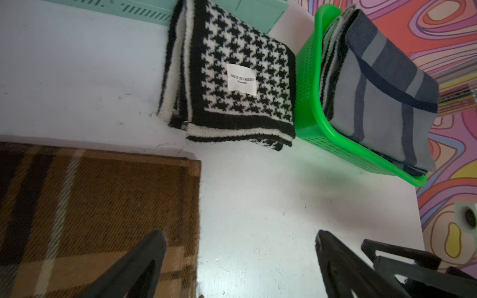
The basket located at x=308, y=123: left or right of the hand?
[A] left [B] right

B

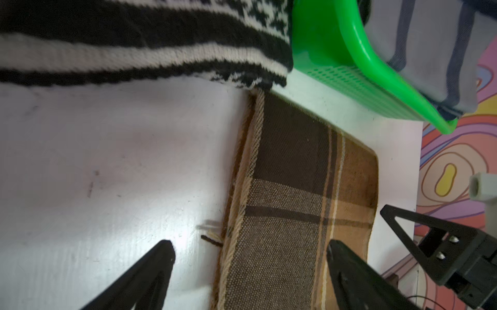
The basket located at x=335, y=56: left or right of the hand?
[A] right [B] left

A

